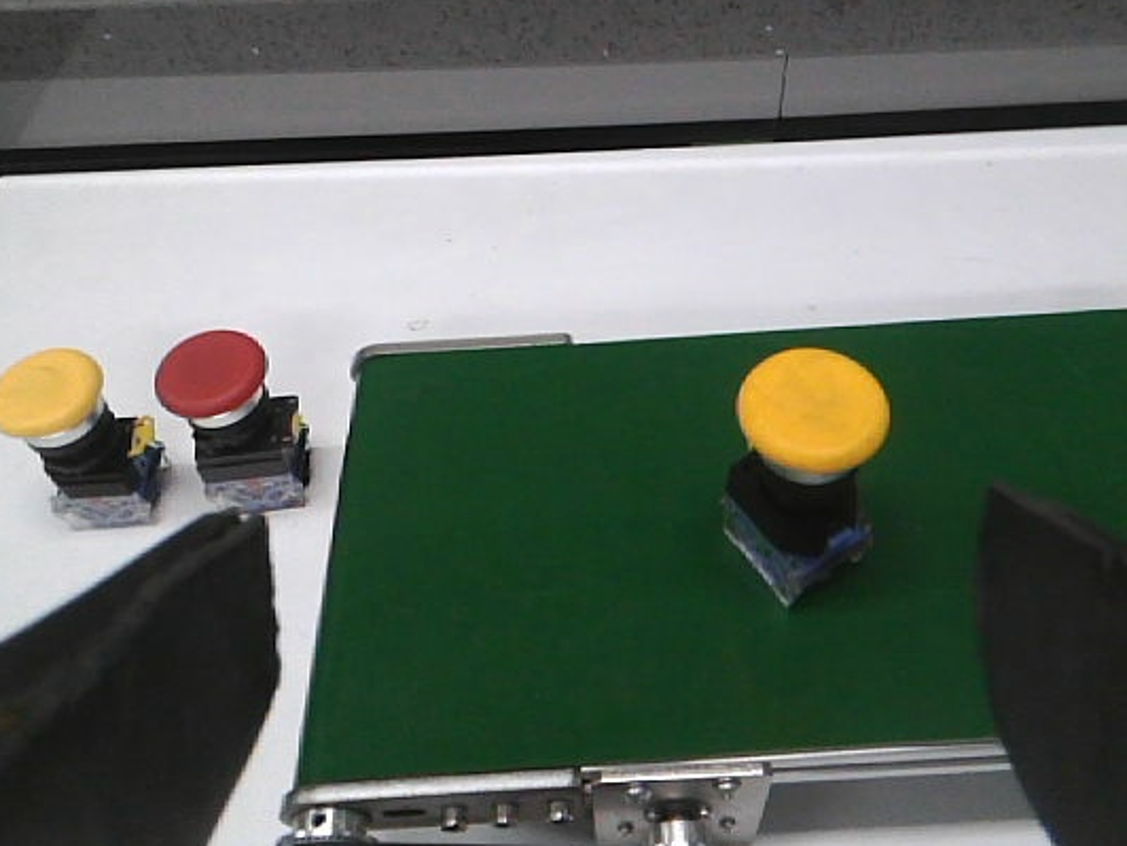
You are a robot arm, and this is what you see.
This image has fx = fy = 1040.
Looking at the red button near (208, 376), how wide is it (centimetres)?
Roughly 3.7 cm.
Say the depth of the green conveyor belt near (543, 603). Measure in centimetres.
It's 31.3 cm away.
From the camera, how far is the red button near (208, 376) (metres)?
It's roughly 0.369 m from the lens.
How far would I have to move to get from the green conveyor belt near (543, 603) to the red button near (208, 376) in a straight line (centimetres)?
roughly 15.0 cm
